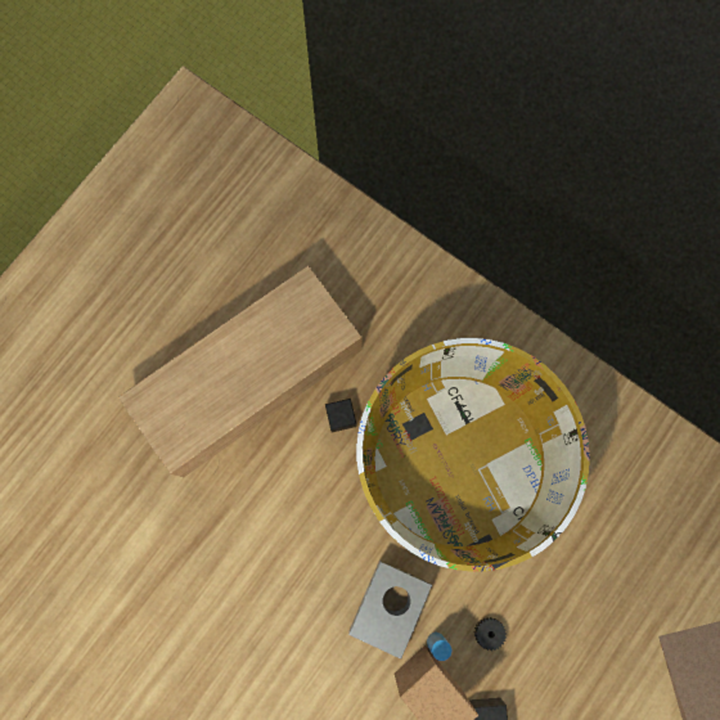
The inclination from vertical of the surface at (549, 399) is 5°.
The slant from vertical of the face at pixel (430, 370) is 10°.
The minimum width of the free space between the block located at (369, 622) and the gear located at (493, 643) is 5.4 centimeters.
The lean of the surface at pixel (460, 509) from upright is 90°.
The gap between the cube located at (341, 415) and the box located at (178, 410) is 2.5 centimeters.
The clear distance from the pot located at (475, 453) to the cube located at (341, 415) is 1.4 centimeters.
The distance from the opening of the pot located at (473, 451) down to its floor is 10.0 centimeters.
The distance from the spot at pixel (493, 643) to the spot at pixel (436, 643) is 6.8 centimeters.
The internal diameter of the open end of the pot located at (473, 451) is 18.0 centimeters.
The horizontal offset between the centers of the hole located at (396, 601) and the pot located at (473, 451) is 13.7 centimeters.
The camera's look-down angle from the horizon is 79°.
